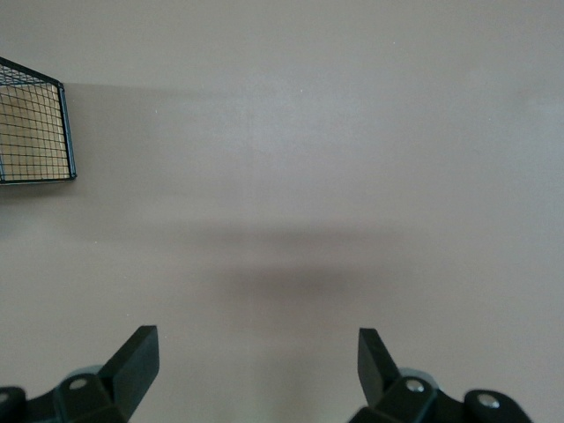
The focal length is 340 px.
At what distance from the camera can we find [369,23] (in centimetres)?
53.3

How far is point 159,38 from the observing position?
0.54 meters

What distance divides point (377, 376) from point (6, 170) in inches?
25.88

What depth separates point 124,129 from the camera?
0.56 metres

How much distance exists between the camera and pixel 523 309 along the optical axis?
0.60m

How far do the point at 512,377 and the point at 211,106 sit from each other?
2.352 feet

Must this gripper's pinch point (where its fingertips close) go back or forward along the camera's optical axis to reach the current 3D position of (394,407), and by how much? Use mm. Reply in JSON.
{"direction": "back", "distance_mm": 69}

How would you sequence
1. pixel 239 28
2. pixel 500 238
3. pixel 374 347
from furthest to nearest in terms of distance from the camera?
pixel 500 238 > pixel 239 28 > pixel 374 347

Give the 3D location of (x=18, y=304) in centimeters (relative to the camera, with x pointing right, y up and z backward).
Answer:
(-47.0, -16.2, -59.7)

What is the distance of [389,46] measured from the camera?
53.8 centimetres

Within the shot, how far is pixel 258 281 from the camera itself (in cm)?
59.1

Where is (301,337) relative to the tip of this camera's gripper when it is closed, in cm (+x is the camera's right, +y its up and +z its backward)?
(4.2, -16.3, -44.2)

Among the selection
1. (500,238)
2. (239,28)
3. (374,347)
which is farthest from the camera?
(500,238)

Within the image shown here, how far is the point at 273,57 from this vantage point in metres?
0.54

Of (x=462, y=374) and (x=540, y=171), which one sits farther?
(x=462, y=374)

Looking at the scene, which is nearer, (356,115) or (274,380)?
(356,115)

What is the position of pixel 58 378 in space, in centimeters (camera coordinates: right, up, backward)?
(-41.2, -30.2, -61.6)

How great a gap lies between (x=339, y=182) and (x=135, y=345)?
474mm

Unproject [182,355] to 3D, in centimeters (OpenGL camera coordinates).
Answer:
(-18.2, -25.7, -61.1)

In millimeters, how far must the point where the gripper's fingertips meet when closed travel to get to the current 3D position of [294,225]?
417

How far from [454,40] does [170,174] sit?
50.7 cm

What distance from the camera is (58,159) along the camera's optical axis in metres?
0.55

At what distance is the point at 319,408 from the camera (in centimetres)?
62.6

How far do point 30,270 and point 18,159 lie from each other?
192 millimetres

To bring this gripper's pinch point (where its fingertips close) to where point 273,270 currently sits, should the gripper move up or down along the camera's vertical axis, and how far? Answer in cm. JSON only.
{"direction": "down", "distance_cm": 4.0}

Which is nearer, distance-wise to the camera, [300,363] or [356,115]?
[356,115]

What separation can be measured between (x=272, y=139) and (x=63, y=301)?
1.522ft
